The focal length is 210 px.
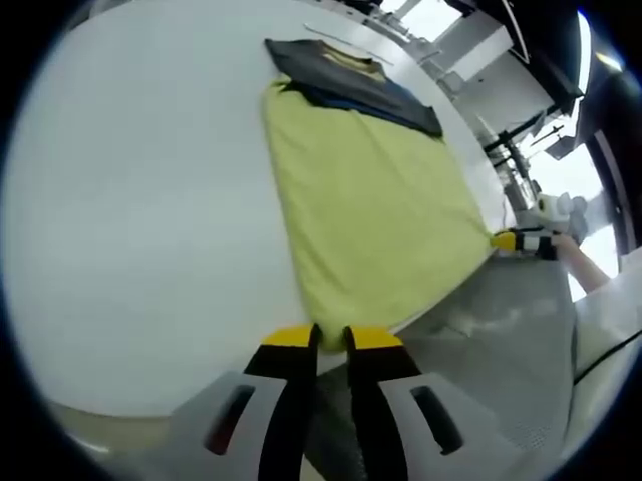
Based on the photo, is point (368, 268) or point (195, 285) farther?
point (368, 268)

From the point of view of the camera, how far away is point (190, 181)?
0.11m

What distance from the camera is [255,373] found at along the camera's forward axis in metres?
0.07

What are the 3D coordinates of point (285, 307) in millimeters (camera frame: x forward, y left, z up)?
(118, 26, -42)

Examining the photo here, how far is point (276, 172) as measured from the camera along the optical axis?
0.14m

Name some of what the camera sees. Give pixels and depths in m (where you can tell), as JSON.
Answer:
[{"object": "yellow cloth", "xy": [371, 210], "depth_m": 0.177}, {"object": "dark navy folded garment", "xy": [346, 80], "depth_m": 0.241}, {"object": "white table", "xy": [140, 200]}]

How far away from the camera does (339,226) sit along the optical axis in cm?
15.6

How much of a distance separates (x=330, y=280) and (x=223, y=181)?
96 millimetres

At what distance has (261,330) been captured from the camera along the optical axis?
0.11 m

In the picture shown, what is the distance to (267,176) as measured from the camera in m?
0.14

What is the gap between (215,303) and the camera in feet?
0.33

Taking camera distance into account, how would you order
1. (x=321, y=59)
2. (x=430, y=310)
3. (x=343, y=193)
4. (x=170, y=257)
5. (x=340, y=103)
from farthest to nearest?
1. (x=321, y=59)
2. (x=340, y=103)
3. (x=430, y=310)
4. (x=343, y=193)
5. (x=170, y=257)

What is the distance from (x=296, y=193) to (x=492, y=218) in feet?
1.48

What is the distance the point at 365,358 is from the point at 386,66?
2.031 feet

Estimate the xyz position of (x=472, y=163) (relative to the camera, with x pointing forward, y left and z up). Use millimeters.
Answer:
(441, -373, 187)

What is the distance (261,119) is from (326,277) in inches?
5.46

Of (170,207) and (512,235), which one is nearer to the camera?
(170,207)

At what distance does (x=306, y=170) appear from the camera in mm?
158
